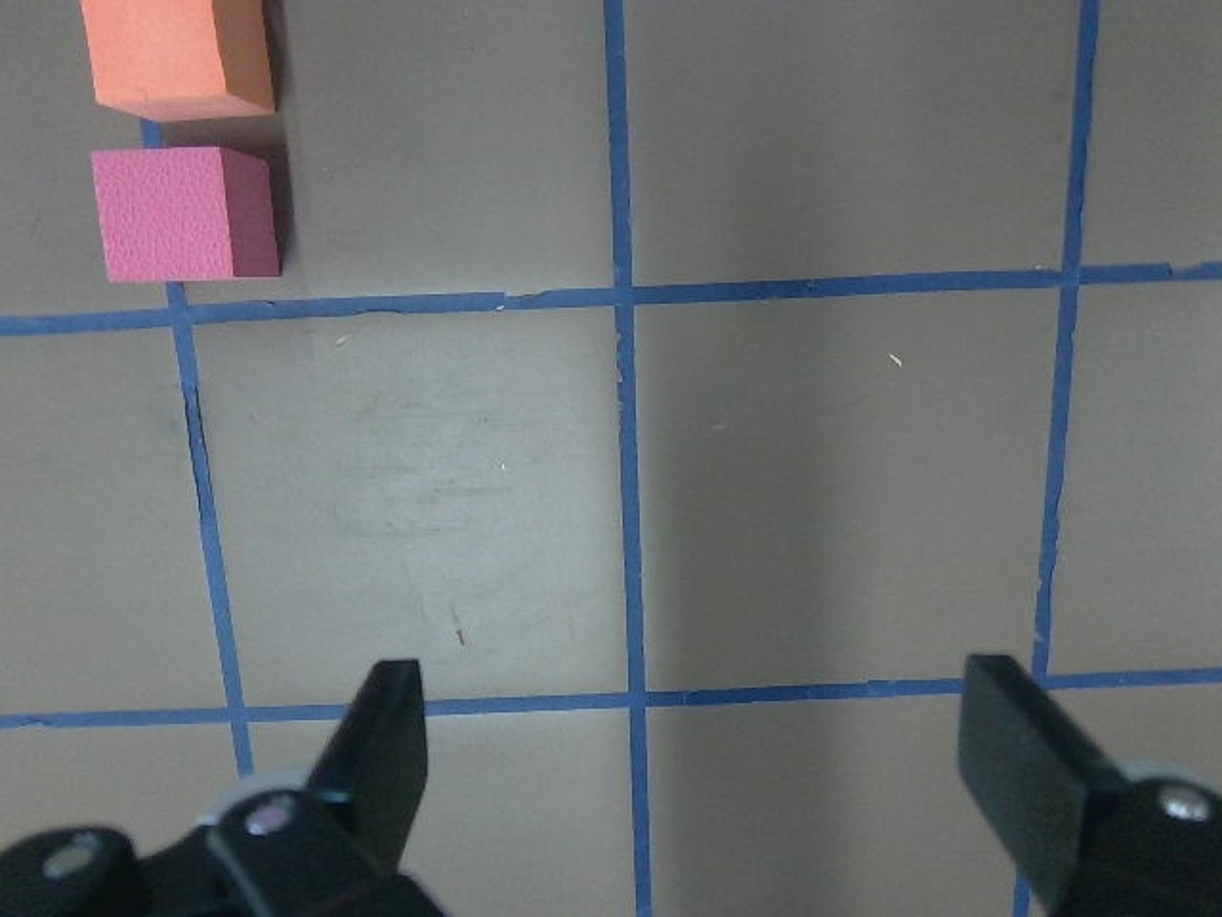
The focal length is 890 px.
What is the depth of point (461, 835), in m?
0.555
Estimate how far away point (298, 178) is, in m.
0.467
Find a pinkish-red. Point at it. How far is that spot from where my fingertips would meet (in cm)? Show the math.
Where the fingertips would meet: pixel (691, 672), depth ≈ 15.9 cm
Pinkish-red: pixel (184, 213), depth ≈ 41.4 cm
Forward = object depth − fingertip depth = 41.4 − 15.9 = 25.5 cm
Right of the fingertips ≈ -21.7 cm
Down from the fingertips ≈ -15.1 cm
Straight-line distance = √(forward² + right² + down²) = √(25.5² + (-21.7)² + (-15.1)²) = 36.7 cm
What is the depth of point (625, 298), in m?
0.481
